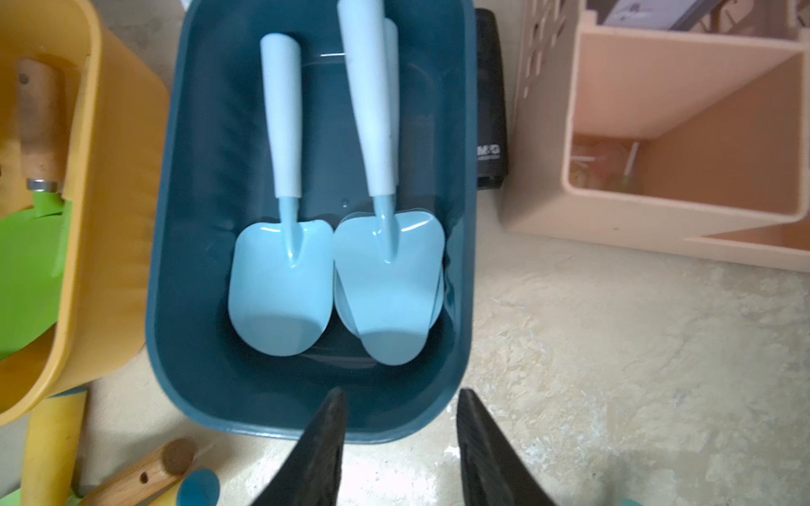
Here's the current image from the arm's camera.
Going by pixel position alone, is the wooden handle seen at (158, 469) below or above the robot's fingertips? In the image, the wooden handle seen at (158, 469) is below the robot's fingertips.
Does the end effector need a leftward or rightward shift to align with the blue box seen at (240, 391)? Should be left.
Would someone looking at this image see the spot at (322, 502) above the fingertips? No.
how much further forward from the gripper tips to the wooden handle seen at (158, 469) I'd say 1.4 inches.
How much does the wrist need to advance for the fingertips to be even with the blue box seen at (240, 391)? That'd be 1.9 inches.
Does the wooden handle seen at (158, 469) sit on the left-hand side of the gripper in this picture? Yes
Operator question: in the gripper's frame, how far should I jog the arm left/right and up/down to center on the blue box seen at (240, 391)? To center the blue box seen at (240, 391) on the tool axis, the gripper moves 3.6 inches left and 2.0 inches down.
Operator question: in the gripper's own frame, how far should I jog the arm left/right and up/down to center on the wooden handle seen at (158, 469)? Move the gripper 5.8 inches left and 3.9 inches down.
